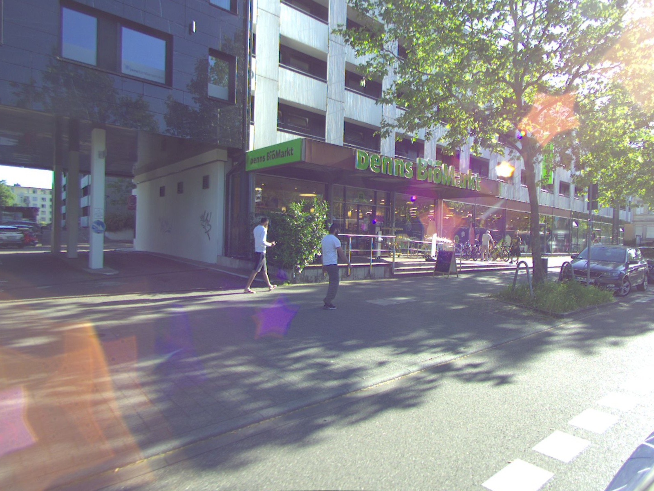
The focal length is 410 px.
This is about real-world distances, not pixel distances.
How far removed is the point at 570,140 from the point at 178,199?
15239mm

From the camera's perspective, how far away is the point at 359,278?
1322 centimetres

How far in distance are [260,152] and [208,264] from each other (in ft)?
13.9

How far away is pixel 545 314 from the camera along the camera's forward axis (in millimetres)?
8080

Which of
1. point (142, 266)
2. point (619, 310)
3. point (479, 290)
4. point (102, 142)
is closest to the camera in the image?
point (619, 310)

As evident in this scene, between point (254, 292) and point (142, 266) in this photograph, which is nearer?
point (254, 292)

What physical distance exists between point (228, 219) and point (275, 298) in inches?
282

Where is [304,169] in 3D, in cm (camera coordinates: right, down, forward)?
(-78, -252, 1397)

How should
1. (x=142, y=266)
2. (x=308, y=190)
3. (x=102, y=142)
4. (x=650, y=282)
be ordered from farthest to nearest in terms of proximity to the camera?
(x=308, y=190) → (x=650, y=282) → (x=142, y=266) → (x=102, y=142)

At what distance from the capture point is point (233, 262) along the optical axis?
46.5 ft

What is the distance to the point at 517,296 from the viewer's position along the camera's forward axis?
393 inches

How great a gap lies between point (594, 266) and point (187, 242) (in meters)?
14.9

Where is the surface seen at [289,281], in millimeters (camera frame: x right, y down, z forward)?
(-1049, 971, 11474)

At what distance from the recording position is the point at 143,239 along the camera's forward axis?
22.2m

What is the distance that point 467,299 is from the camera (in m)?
9.70

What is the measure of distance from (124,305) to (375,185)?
1333cm

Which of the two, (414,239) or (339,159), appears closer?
(339,159)

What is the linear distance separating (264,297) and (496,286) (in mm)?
7333

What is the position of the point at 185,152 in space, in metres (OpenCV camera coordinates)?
(-5.99, -3.80, 17.17)

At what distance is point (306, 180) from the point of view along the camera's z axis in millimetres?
17158

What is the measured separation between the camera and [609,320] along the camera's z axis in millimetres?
7953

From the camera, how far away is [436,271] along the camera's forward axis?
15944mm

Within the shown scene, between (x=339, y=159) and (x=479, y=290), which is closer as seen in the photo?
(x=479, y=290)
